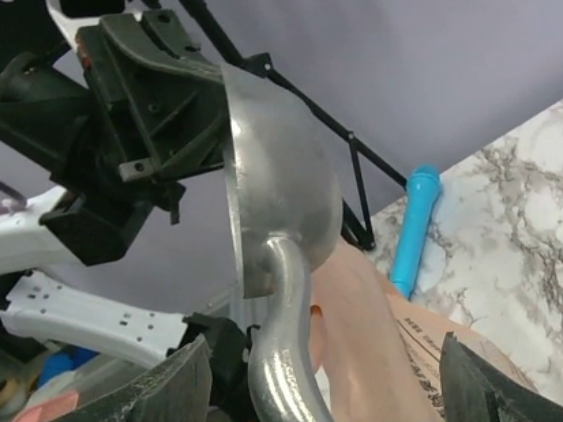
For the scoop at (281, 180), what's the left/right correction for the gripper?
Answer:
1.6 centimeters to the left
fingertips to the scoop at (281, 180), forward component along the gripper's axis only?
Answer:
6.7 centimeters
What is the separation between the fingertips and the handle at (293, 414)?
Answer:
2.7 centimeters
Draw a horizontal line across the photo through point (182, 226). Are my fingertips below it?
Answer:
yes
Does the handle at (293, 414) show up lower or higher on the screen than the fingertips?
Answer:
lower
